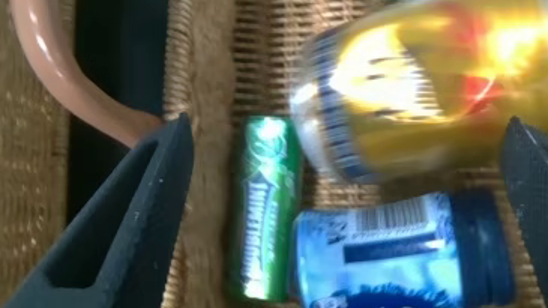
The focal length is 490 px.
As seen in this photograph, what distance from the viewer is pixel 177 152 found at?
114 mm

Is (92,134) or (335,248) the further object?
(92,134)

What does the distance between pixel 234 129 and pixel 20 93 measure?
98 mm

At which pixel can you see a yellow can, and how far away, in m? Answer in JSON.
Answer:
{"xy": [448, 74], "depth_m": 0.162}

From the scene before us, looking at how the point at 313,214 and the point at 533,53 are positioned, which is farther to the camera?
the point at 313,214

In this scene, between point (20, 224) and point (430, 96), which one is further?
point (20, 224)

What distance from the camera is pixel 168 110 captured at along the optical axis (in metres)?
0.19

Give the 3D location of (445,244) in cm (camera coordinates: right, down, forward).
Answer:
(6.5, 3.4, 18.1)

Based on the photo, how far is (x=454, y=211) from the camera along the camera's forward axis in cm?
18.9

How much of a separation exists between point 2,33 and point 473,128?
19.7 cm

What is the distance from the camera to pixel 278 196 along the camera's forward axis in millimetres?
223

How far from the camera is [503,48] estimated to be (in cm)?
15.7

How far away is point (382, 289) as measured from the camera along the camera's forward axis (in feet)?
0.60

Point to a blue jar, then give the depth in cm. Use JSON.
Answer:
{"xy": [400, 257], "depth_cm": 18.3}

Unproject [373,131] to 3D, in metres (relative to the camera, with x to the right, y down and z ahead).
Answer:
(0.036, -0.008, 0.175)

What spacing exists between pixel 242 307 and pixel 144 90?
4.82 inches

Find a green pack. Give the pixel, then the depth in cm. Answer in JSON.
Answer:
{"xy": [264, 206], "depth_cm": 22.3}

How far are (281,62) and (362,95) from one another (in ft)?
0.29

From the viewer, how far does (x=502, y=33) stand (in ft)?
0.52

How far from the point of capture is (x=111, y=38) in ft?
0.89
